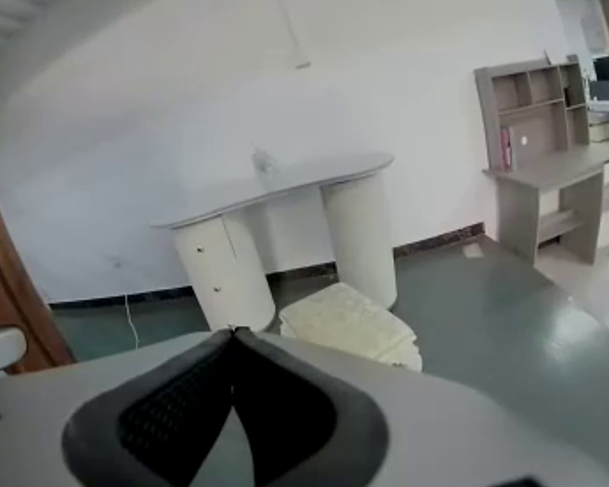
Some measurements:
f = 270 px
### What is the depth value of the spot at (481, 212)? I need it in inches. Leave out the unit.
65.2

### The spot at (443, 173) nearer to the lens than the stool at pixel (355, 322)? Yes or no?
no

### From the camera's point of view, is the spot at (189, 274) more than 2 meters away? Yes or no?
no

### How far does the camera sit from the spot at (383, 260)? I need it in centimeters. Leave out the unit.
124.3

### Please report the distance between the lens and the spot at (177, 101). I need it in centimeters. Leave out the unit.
127.2

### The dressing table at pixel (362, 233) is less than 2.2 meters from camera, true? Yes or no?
yes

